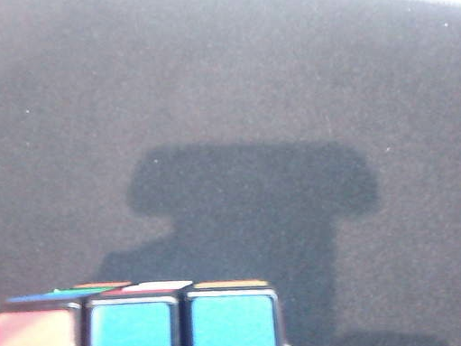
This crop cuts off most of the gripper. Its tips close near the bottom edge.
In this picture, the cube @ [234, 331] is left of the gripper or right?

Right

